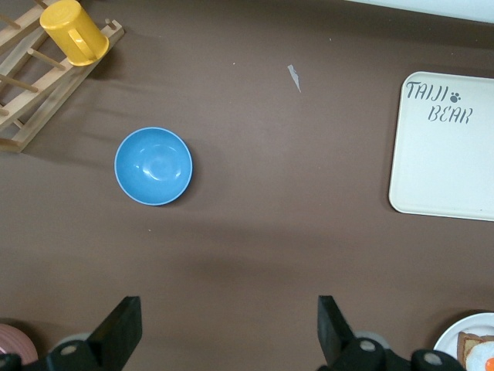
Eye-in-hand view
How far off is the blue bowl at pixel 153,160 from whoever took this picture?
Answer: Looks like 0.549 meters.
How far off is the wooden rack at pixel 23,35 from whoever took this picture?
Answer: Looks like 0.514 meters.
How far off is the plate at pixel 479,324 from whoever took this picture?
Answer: Looks like 0.565 meters.
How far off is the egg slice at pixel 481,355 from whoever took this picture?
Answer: Looks like 0.559 meters.
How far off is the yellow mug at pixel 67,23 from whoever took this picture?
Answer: Looks like 0.435 meters.
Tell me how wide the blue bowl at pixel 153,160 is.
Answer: Maybe 0.134 meters.
